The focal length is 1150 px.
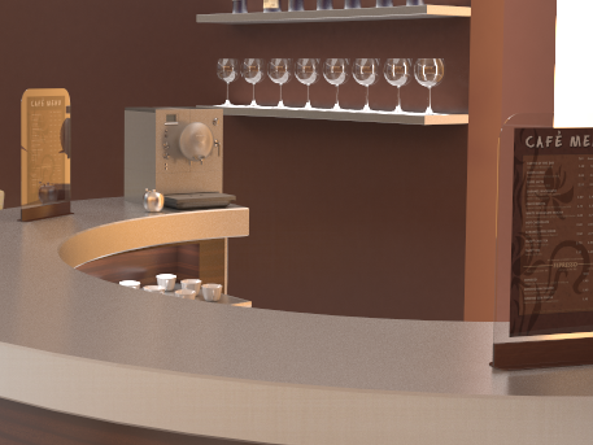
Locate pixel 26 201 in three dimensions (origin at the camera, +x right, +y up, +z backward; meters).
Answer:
(-0.85, 0.06, -3.57)

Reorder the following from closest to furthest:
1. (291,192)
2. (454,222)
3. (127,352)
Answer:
(127,352) → (454,222) → (291,192)

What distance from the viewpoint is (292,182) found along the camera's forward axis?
5.31 m

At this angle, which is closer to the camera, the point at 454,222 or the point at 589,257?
the point at 589,257

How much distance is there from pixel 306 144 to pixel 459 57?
3.04 feet

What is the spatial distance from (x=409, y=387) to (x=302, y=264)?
354 centimetres

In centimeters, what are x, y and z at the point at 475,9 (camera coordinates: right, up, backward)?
(70, 84, -455)

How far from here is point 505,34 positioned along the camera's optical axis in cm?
571

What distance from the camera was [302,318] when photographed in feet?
7.40

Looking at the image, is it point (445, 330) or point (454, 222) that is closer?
point (445, 330)

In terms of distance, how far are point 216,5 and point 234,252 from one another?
3.92 feet

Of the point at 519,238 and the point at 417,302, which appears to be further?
the point at 417,302

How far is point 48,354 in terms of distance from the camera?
76.5 inches

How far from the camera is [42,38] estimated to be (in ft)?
19.8

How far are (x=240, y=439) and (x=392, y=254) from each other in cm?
318

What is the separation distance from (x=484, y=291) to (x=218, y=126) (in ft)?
4.55

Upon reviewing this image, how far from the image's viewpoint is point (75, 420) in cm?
200

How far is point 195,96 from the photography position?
5616 millimetres

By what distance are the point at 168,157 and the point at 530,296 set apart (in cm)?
222

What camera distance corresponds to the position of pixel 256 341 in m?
2.05

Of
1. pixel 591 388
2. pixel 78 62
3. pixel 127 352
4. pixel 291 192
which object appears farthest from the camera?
pixel 78 62

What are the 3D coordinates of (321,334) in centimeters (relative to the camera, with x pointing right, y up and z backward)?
(4, -20, -213)

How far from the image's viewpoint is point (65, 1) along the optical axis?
596cm
